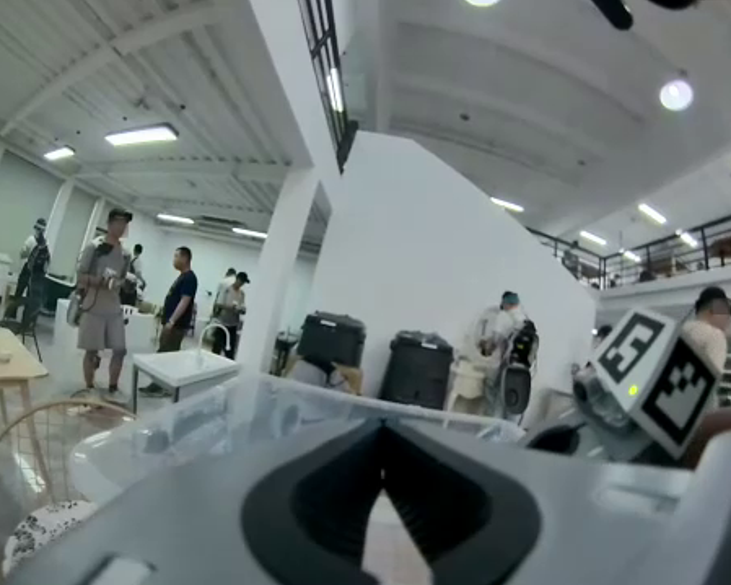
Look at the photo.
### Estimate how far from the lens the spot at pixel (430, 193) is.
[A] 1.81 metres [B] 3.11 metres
[B] 3.11 metres

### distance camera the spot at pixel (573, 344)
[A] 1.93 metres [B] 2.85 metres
[B] 2.85 metres

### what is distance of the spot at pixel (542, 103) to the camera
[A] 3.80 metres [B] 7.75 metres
[A] 3.80 metres

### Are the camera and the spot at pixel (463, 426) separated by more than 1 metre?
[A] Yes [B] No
[B] No

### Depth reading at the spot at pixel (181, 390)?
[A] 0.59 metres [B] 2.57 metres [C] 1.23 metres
[C] 1.23 metres

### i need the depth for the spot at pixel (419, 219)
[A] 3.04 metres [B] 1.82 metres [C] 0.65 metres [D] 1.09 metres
[A] 3.04 metres

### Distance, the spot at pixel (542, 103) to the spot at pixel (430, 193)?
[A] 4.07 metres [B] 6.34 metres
[A] 4.07 metres

